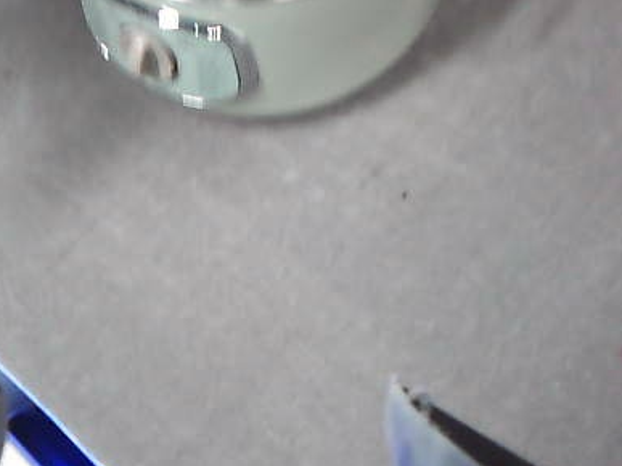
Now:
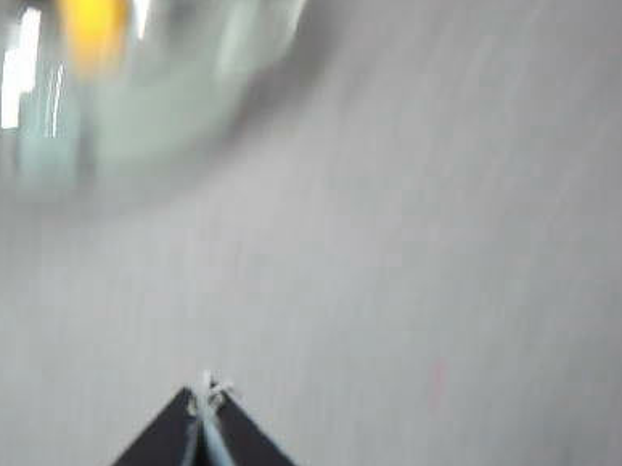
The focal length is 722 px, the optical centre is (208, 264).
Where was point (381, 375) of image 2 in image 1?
[564, 349]
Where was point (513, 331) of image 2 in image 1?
out of view
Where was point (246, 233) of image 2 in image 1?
[419, 176]
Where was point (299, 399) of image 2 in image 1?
[465, 366]
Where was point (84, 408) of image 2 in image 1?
[231, 352]
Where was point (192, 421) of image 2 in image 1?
on the gripper
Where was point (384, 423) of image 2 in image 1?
[563, 403]
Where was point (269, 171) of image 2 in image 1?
[451, 104]
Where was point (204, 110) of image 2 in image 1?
[386, 34]
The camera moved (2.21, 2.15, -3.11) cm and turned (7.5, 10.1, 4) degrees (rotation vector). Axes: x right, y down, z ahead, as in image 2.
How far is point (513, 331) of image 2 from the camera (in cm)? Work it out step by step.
Match in image 1: out of view, so can't triangulate
Depth ≈ 49.0 cm
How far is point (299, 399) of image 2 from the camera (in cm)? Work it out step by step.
Match in image 1: (465, 366)
Lens distortion: small
Without the rotation = (465, 366) rotated by (-7.5, -10.1, -4) degrees = (343, 444)
Shift in y = 444 - 399 = 45 px
Pixels from centre = 444 - 264 = 180 px
Depth = (focal length × move down - pixels from centre × move ahead) / shift = (722 × 2.15 - 180 × (-3.11)) / 45 = (1552.3 - (-559.8)) / 45 = 2112.1 / 45 = 46.9 cm
